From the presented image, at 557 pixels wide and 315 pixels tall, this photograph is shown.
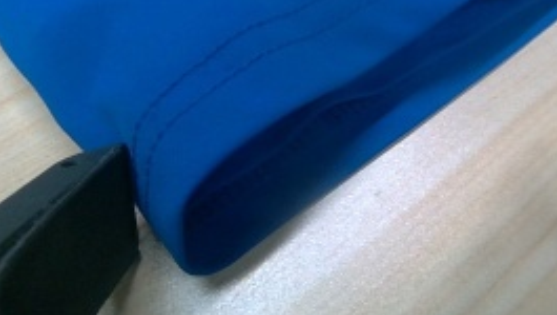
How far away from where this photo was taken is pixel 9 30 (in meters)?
0.115

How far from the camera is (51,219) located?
0.064 metres

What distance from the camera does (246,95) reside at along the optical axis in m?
0.076

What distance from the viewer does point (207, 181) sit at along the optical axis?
74 mm

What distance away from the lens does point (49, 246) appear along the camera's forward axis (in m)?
0.065

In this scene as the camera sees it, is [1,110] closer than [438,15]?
No

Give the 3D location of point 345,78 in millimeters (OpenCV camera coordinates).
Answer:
(14, -16, 91)

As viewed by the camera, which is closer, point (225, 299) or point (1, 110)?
point (225, 299)

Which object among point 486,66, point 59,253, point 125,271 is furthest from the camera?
point 486,66

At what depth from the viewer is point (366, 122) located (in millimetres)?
110

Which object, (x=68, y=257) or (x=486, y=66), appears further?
(x=486, y=66)

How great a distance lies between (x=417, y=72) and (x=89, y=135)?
0.253 ft

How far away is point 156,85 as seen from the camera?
0.260ft

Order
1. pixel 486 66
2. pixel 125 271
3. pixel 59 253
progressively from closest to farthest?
pixel 59 253
pixel 125 271
pixel 486 66

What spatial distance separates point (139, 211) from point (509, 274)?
0.251 ft

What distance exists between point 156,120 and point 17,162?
0.054 meters

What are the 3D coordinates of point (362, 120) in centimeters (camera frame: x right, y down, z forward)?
(2.1, -0.9, 11.0)

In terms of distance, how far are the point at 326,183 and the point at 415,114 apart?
29 millimetres

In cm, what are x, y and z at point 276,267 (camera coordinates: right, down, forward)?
(0.0, 2.3, 9.8)

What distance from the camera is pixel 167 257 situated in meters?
0.099

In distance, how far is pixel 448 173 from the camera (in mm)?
106
